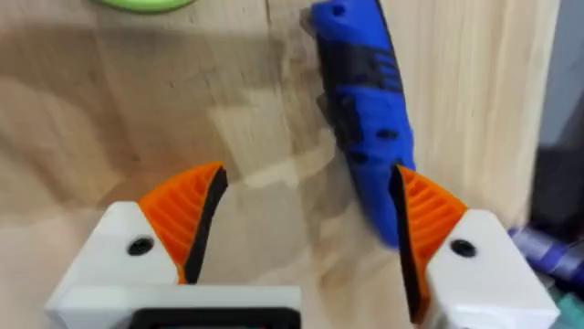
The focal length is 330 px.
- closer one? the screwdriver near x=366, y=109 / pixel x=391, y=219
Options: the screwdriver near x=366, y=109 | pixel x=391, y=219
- the screwdriver near x=366, y=109
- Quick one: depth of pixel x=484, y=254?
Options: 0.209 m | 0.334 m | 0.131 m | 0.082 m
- 0.131 m
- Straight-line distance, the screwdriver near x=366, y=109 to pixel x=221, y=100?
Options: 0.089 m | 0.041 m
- 0.089 m
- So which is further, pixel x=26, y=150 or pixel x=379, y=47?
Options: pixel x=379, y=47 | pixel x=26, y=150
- pixel x=379, y=47
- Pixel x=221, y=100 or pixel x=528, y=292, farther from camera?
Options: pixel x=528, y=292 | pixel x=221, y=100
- pixel x=221, y=100
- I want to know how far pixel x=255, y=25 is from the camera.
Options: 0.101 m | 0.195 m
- 0.195 m
